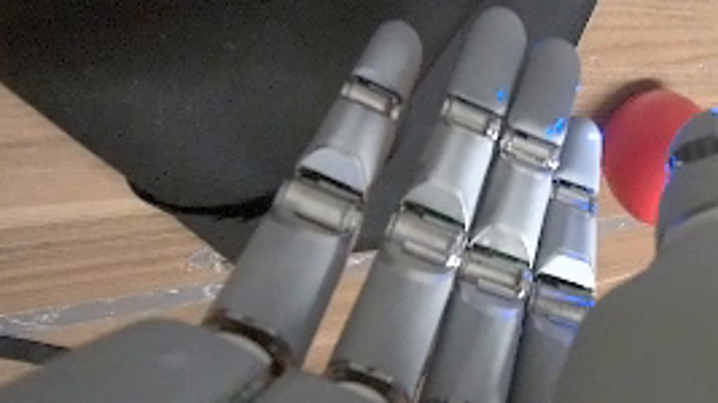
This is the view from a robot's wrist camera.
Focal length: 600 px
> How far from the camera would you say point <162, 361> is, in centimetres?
The camera is 7.6 cm from point <162, 361>.
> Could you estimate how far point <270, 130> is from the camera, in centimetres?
About 28.7 cm.
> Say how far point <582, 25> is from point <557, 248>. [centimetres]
The distance is about 20.7 cm.
